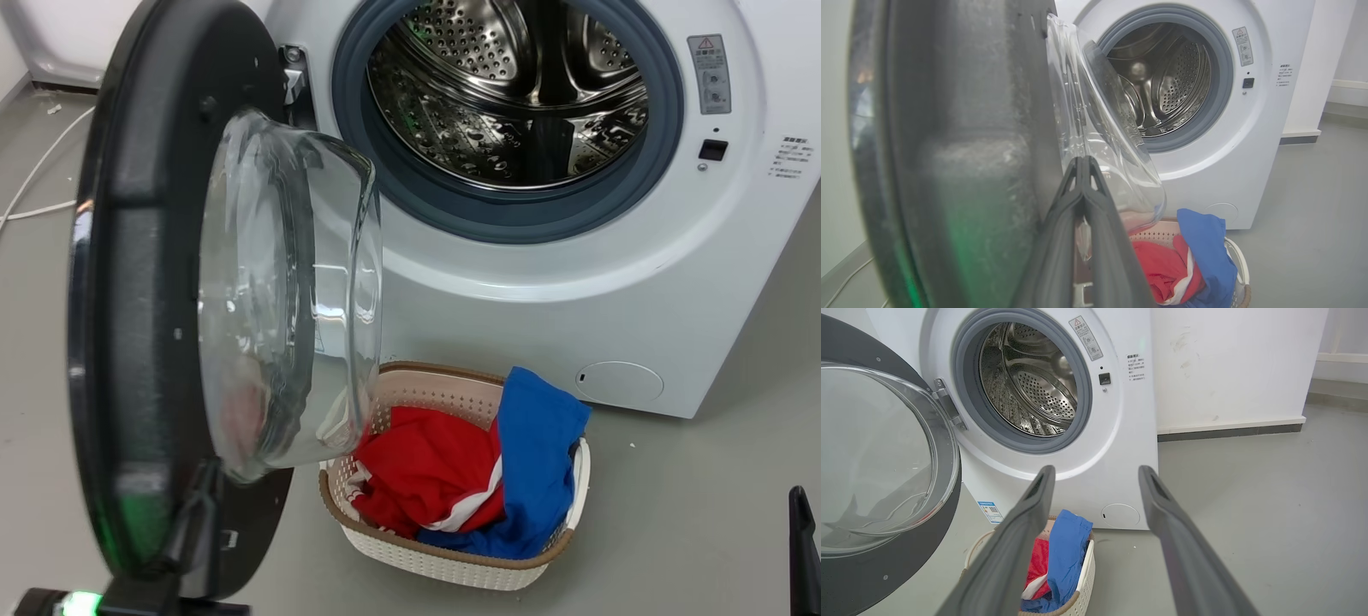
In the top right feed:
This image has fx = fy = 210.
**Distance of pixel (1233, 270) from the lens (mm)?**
424

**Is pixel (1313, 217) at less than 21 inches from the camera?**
No.

